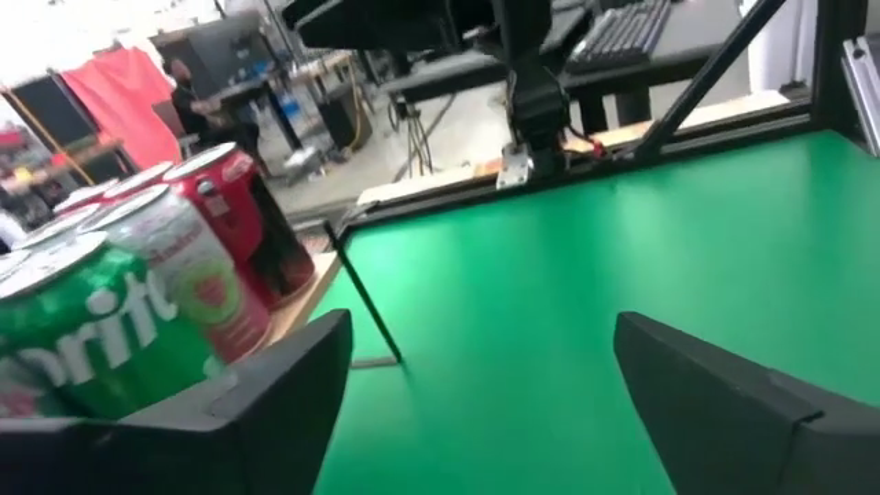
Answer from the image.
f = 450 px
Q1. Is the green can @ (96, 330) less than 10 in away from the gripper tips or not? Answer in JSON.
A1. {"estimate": true}

